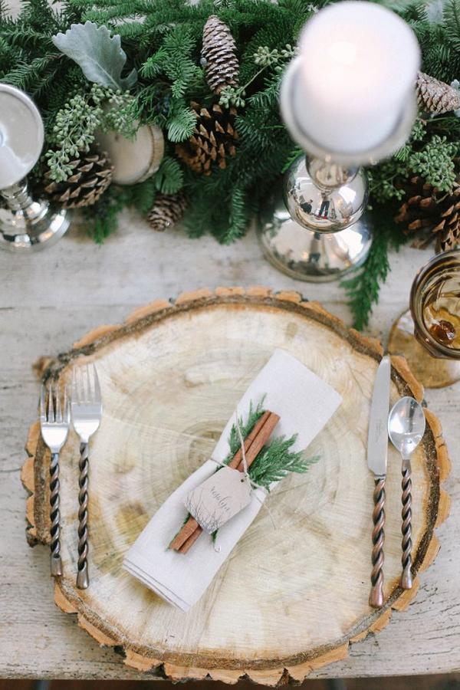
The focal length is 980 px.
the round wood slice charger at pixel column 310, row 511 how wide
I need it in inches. 14.3
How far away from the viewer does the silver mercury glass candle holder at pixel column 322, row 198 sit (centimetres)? 84.3
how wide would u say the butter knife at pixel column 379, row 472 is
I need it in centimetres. 1.7
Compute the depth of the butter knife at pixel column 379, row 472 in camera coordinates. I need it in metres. 0.865
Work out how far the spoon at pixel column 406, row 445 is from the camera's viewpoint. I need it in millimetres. 866
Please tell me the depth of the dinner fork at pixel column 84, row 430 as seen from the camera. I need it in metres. 0.871
